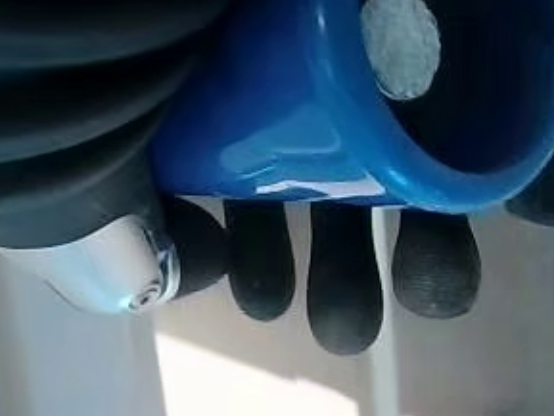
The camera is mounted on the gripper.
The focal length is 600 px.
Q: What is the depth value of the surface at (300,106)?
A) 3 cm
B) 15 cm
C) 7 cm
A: C
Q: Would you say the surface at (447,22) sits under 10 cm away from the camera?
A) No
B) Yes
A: B
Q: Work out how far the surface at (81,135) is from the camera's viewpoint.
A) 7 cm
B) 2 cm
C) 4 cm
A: A
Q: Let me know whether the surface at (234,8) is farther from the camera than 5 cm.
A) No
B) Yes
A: B
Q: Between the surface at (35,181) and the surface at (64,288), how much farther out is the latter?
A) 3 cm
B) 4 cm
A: A
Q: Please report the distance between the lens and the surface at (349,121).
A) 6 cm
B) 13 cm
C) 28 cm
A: A
